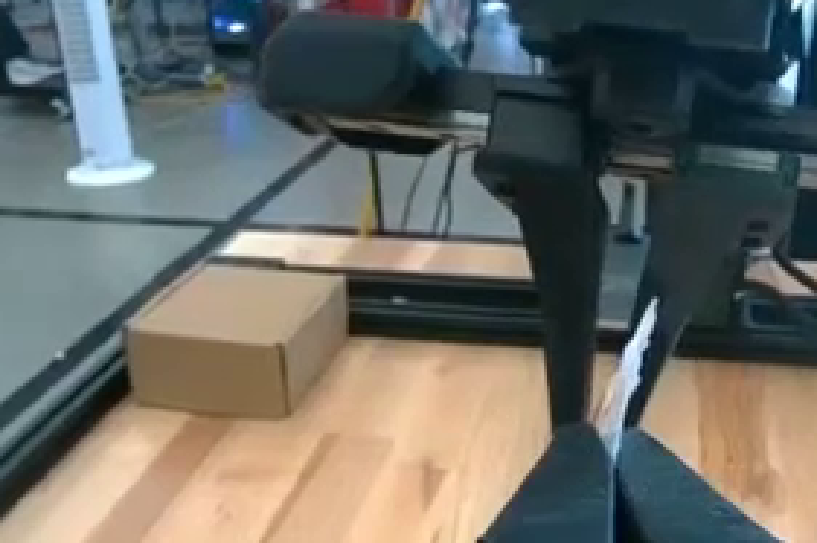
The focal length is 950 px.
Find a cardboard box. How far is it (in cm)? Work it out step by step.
Pixel: (236, 335)
Edge pixels: (126, 334), (338, 349)
Size in pixels = √((338 − 126)² + (349 − 334)²) = 213 px
Real size ≈ 13.1 cm
Distance from the camera = focal length × real size / size in pixels = 950 × 13.1 / 213 = 58.4 cm
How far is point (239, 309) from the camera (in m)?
0.60
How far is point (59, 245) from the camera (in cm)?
275.5
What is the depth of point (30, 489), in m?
0.51
